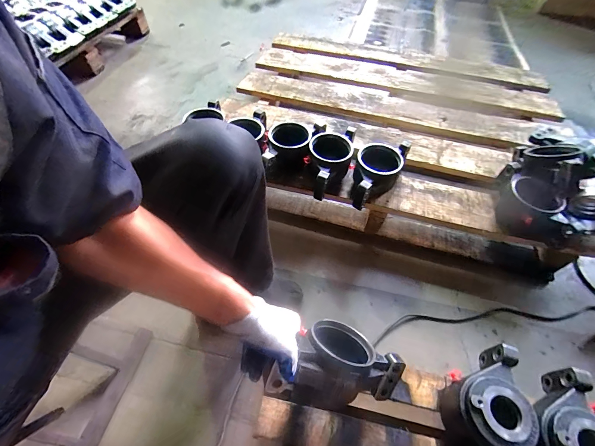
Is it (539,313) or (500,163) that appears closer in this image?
(539,313)

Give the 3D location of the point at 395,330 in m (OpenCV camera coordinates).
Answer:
(0.238, 0.262, 0.721)

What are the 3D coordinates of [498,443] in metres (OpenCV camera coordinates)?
(0.290, 0.318, 0.427)

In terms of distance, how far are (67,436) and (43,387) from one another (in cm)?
28.4

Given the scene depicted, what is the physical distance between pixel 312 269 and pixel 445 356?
1.224 feet

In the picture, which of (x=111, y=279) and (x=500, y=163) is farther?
(x=500, y=163)

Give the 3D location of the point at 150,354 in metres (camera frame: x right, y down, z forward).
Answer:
(-0.325, 0.292, 0.657)

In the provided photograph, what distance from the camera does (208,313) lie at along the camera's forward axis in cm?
38.4

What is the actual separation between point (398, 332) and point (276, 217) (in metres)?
0.46

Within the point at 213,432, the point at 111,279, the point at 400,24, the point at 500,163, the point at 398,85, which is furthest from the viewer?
the point at 400,24

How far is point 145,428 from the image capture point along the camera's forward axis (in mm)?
575

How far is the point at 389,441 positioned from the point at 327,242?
1.627 ft

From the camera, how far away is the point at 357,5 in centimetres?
212.1

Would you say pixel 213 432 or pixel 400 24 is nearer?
pixel 213 432

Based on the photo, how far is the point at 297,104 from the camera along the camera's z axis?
44.07 inches

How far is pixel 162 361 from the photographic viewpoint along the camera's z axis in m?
0.65

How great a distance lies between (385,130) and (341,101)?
0.720 feet

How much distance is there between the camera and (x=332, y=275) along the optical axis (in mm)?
799

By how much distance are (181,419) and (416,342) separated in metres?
0.53

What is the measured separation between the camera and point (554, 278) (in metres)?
0.82

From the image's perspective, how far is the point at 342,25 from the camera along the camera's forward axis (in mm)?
1963

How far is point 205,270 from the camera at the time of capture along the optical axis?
376 mm

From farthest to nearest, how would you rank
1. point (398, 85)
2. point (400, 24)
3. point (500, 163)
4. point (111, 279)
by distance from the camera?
1. point (400, 24)
2. point (398, 85)
3. point (500, 163)
4. point (111, 279)
